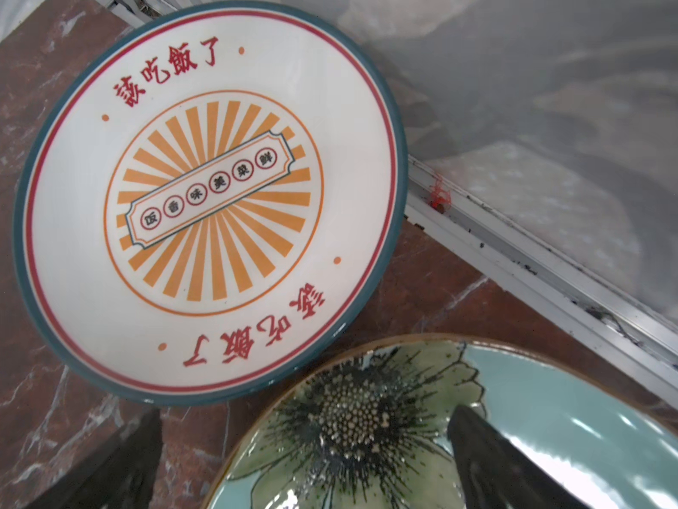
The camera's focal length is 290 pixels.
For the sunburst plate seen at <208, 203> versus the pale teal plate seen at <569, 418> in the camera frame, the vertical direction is up.
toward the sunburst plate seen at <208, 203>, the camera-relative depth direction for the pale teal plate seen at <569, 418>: farther
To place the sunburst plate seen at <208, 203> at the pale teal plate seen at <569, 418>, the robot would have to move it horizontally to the right in the image.
